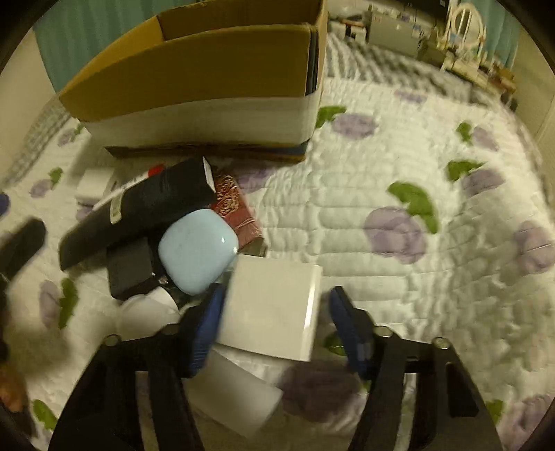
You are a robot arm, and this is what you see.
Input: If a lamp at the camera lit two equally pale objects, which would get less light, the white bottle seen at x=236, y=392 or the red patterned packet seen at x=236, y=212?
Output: the red patterned packet
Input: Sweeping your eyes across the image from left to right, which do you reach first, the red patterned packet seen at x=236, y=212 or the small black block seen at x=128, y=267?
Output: the small black block
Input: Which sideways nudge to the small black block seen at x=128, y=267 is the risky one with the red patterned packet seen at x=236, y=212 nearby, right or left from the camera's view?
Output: right
